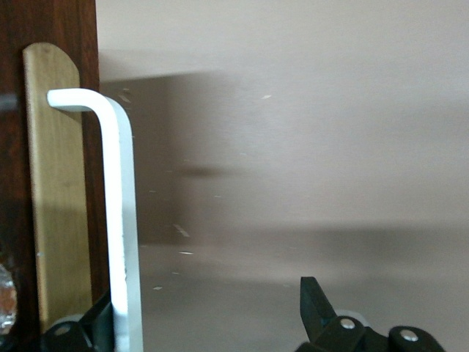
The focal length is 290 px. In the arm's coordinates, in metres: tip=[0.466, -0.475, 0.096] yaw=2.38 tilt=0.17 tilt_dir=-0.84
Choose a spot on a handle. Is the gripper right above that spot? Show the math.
Handle: at (121, 220)
Spot straight below the gripper: (244, 237)
Gap right in the image ≈ -0.027 m
Gap up in the image ≈ 0.050 m
Image right, in the arm's axes = (cos(yaw), sin(yaw)) = (cos(2.38), sin(2.38)) = (-0.724, 0.690)
Image up, in the arm's axes = (-sin(yaw), cos(yaw)) = (-0.690, -0.724)
Move = gap right · image right + gap up · image up = -0.027 · (-0.724, 0.690) + 0.050 · (-0.690, -0.724) = (-0.015, -0.055) m
Goal = tip + move = (0.466, -0.475) + (-0.015, -0.055) = (0.451, -0.530) m
Distance to move = √((-0.015)² + (-0.055)²) = 0.057 m
Lined up (within 0.02 m)? 0.057 ≥ 0.02, so no
